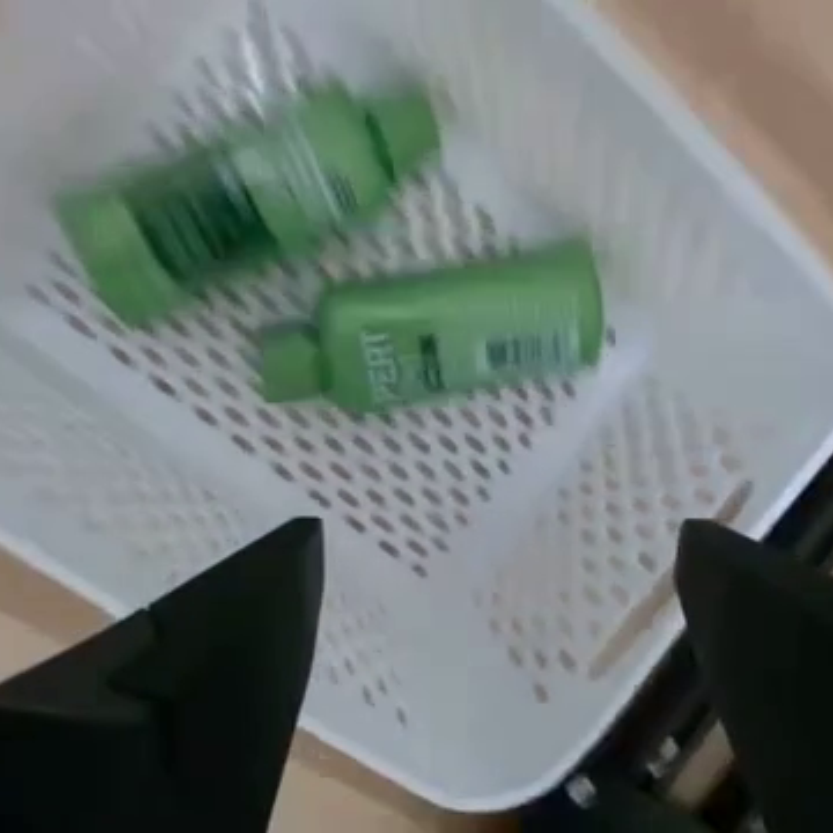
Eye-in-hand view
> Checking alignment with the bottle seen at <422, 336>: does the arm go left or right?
left
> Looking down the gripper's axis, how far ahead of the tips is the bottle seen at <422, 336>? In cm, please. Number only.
10.3
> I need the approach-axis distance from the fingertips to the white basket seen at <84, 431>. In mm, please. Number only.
86
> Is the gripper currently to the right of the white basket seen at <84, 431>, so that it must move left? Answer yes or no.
yes
